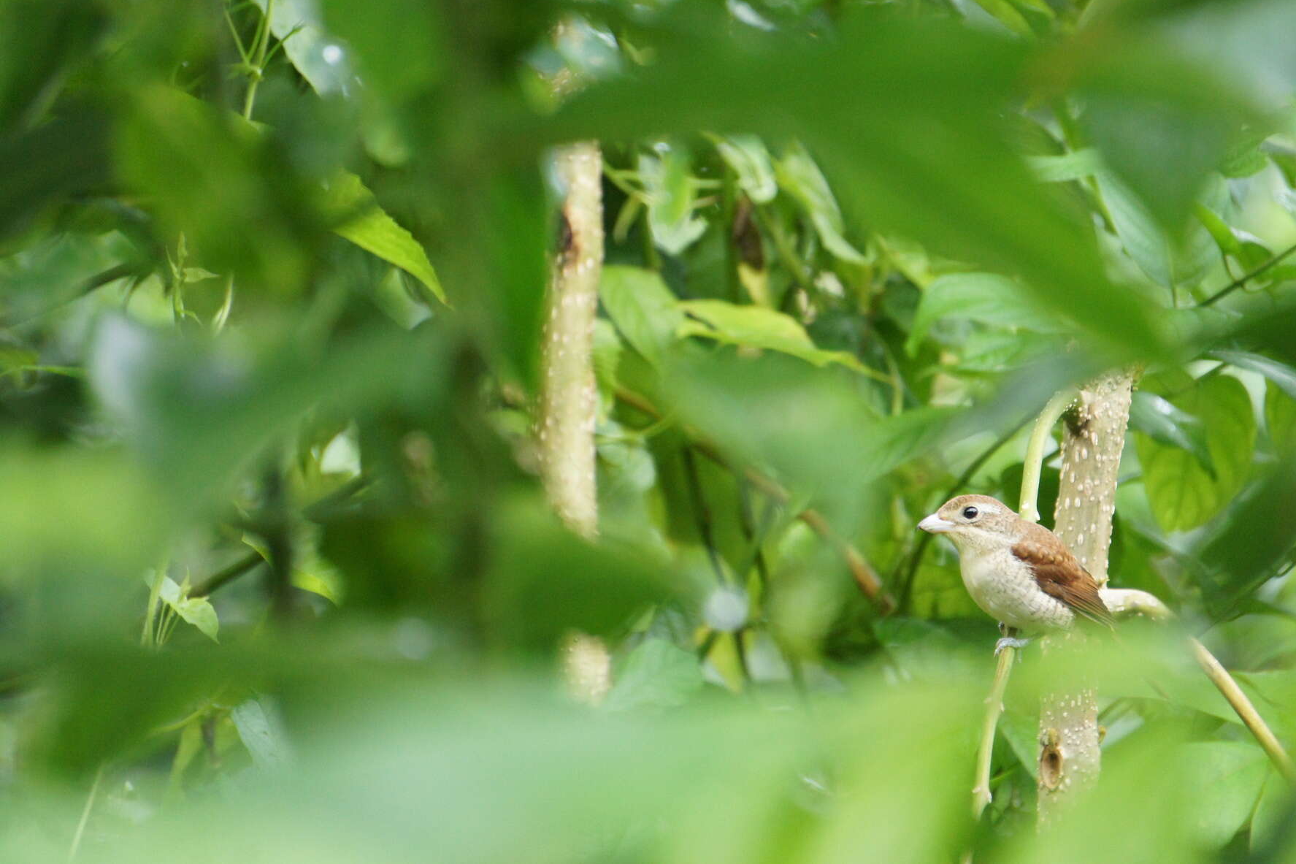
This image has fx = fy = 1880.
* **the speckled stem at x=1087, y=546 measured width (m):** 0.031
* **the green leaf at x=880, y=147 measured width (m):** 0.052
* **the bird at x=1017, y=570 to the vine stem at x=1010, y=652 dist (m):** 0.058
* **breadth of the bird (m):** 0.056
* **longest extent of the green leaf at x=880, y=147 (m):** 0.175
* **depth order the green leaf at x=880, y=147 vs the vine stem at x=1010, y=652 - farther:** vine stem
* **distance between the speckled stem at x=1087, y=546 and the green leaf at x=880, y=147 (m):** 0.432
